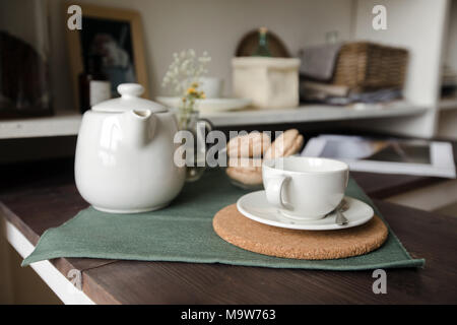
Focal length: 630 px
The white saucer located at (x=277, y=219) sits 713mm from the camera.
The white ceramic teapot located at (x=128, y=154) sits 749mm from the camera.
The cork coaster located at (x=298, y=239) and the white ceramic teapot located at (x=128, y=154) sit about 225mm from each other.
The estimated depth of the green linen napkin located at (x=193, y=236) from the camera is 715mm.
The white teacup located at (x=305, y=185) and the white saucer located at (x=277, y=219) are 57mm apart.
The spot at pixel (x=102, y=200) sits 773mm from the camera.
